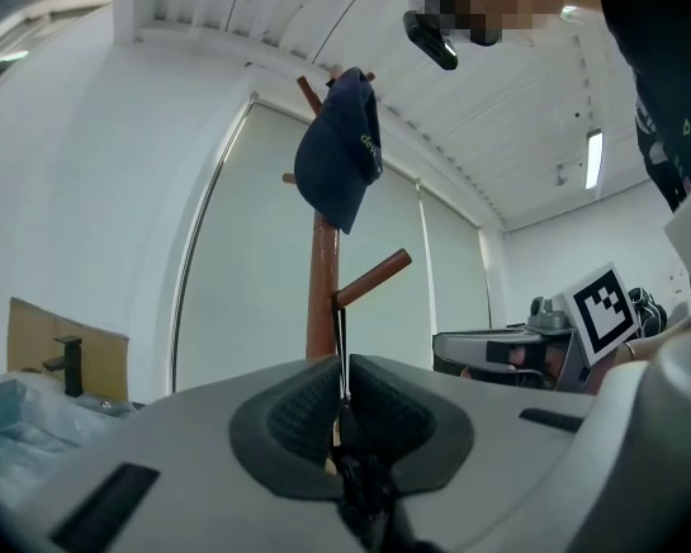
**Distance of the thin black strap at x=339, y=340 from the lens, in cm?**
19.2 cm.

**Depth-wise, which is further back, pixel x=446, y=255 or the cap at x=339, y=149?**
Pixel x=446, y=255.

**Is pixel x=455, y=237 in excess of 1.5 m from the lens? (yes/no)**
Yes.

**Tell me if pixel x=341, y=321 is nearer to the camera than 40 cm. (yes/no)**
Yes.

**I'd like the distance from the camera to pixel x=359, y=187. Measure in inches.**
8.9 in.

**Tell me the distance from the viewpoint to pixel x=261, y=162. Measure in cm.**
103.9 cm.

